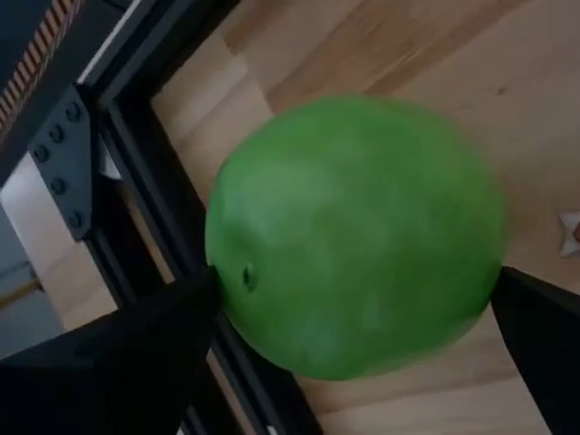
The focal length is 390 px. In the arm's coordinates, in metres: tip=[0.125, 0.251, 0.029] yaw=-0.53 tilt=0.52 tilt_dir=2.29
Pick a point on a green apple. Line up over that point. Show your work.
Green apple: at (354, 236)
Where the gripper would land: (364, 288)
Gap right in the picture ≈ 0.007 m, after correcting for the viewing angle (in raw pixels, the point is left of the landing spot)
Gap up in the picture ≈ 0.020 m
Picture right, in the arm's axes = (cos(yaw), sin(yaw)) = (cos(-0.53), sin(-0.53)) = (0.863, -0.506)
Picture up, in the arm's axes = (-sin(yaw), cos(yaw)) = (0.506, 0.863)
Move = gap right · picture right + gap up · picture up = 0.007 · (0.863, -0.506) + 0.020 · (0.506, 0.863) = (0.016, 0.014) m
Target = tip + move = (0.125, 0.251) + (0.016, 0.014) = (0.141, 0.265) m
Length of the move = √(0.016² + 0.014²) = 0.021 m
Lined up already (within 0.02 m)? 0.021 ≥ 0.02, so no
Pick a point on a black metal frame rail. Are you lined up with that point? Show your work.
Black metal frame rail: at (152, 179)
Where the gripper would land: (364, 288)
Gap right in the picture ≈ -0.125 m
Gap up in the picture ≈ 0.024 m
Picture right, in the arm's axes = (cos(yaw), sin(yaw)) = (cos(-0.53), sin(-0.53)) = (0.863, -0.506)
Picture up, in the arm's axes = (-sin(yaw), cos(yaw)) = (0.506, 0.863)
Move = gap right · picture right + gap up · picture up = -0.125 · (0.863, -0.506) + 0.024 · (0.506, 0.863) = (-0.096, 0.084) m
Target = tip + move = (0.125, 0.251) + (-0.096, 0.084) = (0.029, 0.335) m
Length of the move = √((-0.096)² + 0.084²) = 0.128 m
Lined up (within 0.02 m)? 0.128 ≥ 0.02, so no
